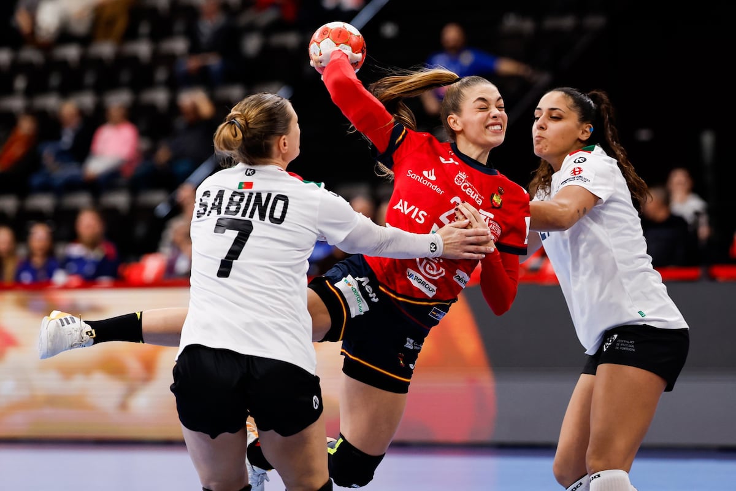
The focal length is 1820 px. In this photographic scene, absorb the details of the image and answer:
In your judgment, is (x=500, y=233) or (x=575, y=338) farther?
(x=575, y=338)

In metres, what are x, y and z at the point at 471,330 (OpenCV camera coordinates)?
(0.79, 0.65, 13.89)

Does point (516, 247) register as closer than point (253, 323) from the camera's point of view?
No

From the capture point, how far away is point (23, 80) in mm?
25719

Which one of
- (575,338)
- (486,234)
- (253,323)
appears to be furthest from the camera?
(575,338)

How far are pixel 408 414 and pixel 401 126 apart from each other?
6043 mm

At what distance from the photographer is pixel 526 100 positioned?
59.4 ft

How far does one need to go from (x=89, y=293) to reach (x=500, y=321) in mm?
3389

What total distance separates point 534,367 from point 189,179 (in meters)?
7.40

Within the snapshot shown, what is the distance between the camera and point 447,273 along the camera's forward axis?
8.16 metres

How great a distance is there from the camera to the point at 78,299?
14734 mm

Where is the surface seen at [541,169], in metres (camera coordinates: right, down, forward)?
(0.87, -0.38, 9.08)

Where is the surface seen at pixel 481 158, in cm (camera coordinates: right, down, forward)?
(52, -40, 838)

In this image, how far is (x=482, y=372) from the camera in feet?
45.3

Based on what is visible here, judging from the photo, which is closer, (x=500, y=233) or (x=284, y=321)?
(x=284, y=321)

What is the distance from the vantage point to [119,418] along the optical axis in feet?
47.6

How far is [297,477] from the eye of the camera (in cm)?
666

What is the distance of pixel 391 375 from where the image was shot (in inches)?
330

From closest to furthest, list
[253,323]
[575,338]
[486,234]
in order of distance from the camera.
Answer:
[253,323], [486,234], [575,338]

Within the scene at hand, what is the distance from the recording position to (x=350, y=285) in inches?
323

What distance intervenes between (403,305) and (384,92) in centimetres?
106

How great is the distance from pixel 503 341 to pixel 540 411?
2.01 ft

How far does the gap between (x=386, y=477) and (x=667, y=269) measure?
9.79ft
